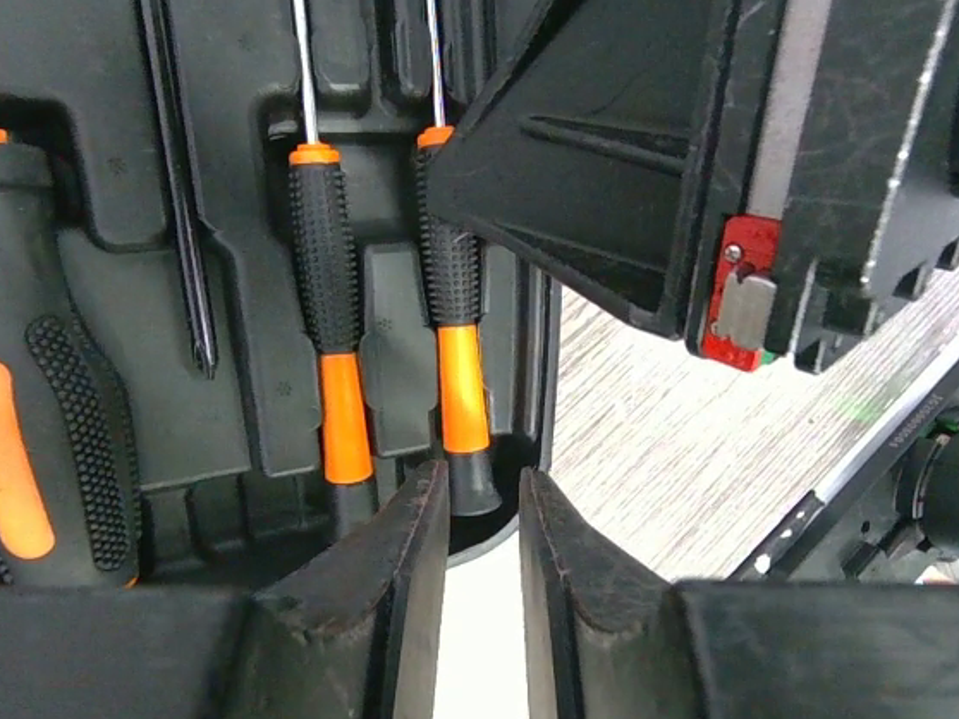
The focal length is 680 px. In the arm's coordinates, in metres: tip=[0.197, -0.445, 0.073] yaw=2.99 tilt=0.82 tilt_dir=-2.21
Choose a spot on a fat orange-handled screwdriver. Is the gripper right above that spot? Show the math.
Fat orange-handled screwdriver: at (327, 265)
Going straight down, the gripper lands at: (438, 452)
Offset right in the image ≈ -0.026 m
Offset up in the image ≈ 0.046 m
Image right, in the arm's axes = (cos(yaw), sin(yaw)) = (cos(2.99), sin(2.99)) = (-0.989, 0.151)
Image up, in the arm's axes = (-sin(yaw), cos(yaw)) = (-0.151, -0.989)
Move = offset right × image right + offset up × image up = -0.026 × (-0.989, 0.151) + 0.046 × (-0.151, -0.989) = (0.019, -0.049) m
New position = tip + move = (0.197, -0.445) + (0.019, -0.049) = (0.216, -0.494) m
Length of the move = √(0.019² + (-0.049)²) = 0.053 m
Lined up (within 0.02 m)? 0.053 ≥ 0.02, so no
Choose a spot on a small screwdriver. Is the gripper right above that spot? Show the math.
Small screwdriver: at (449, 251)
Going straight down, the gripper lands at: (438, 452)
Offset right in the image ≈ 0.002 m
Offset up in the image ≈ 0.049 m
Image right, in the arm's axes = (cos(yaw), sin(yaw)) = (cos(2.99), sin(2.99)) = (-0.989, 0.151)
Image up, in the arm's axes = (-sin(yaw), cos(yaw)) = (-0.151, -0.989)
Move = offset right × image right + offset up × image up = 0.002 × (-0.989, 0.151) + 0.049 × (-0.151, -0.989) = (-0.009, -0.048) m
New position = tip + move = (0.197, -0.445) + (-0.009, -0.048) = (0.188, -0.493) m
Length of the move = √((-0.009)² + (-0.048)²) = 0.049 m
Lined up (within 0.02 m)? 0.049 ≥ 0.02, so no
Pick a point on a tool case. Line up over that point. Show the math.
Tool case: at (52, 55)
Going straight down, the gripper lands at: (438, 452)
Offset right in the image ≈ -0.075 m
Offset up in the image ≈ 0.083 m
Image right, in the arm's axes = (cos(yaw), sin(yaw)) = (cos(2.99), sin(2.99)) = (-0.989, 0.151)
Image up, in the arm's axes = (-sin(yaw), cos(yaw)) = (-0.151, -0.989)
Move = offset right × image right + offset up × image up = -0.075 × (-0.989, 0.151) + 0.083 × (-0.151, -0.989) = (0.062, -0.093) m
New position = tip + move = (0.197, -0.445) + (0.062, -0.093) = (0.259, -0.538) m
Length of the move = √(0.062² + (-0.093)²) = 0.112 m
Lined up to begin with (within 0.02 m)? 0.112 ≥ 0.02, so no
